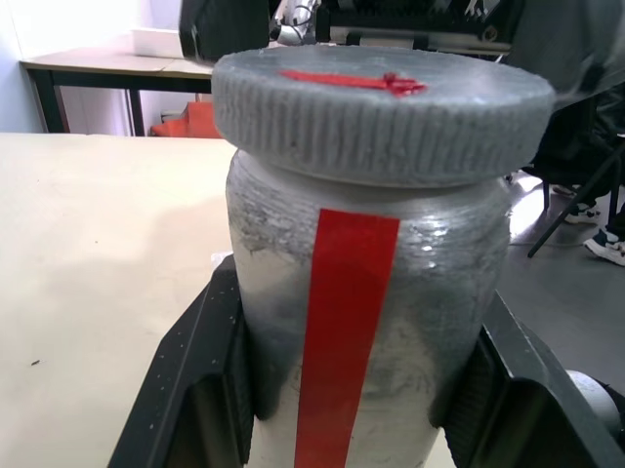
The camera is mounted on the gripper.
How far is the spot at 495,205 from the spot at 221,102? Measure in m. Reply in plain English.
Around 0.044 meters.
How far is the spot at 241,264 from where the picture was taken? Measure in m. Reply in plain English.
The spot at 241,264 sits about 0.062 meters away.
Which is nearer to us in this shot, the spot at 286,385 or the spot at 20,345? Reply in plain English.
The spot at 286,385, it seems.
